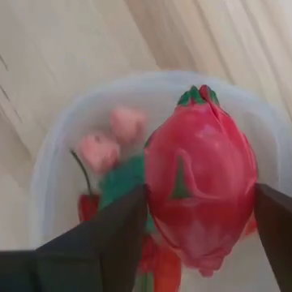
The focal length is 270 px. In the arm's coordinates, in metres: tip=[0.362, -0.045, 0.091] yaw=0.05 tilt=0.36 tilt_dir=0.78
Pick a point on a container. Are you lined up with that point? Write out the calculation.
Container: at (60, 162)
Going straight down, the gripper lands at: (205, 192)
Error right in the picture ~ -0.070 m
Error up in the picture ~ -0.001 m
Picture right, in the arm's axes = (cos(yaw), sin(yaw)) = (cos(0.05), sin(0.05)) = (0.999, 0.050)
Picture up, in the arm's axes = (-sin(yaw), cos(yaw)) = (-0.050, 0.999)
Move = error right * picture right + error up * picture up = -0.070 * (0.999, 0.050) + (-0.001) * (-0.050, 0.999) = (-0.070, -0.004) m
Goal = tip + move = (0.362, -0.045) + (-0.070, -0.004) = (0.292, -0.049) m
Length of the move = sqrt((-0.070)**2 + (-0.004)**2) = 0.070 m
Lined up (within 0.02 m)? 0.070 >= 0.02, so no
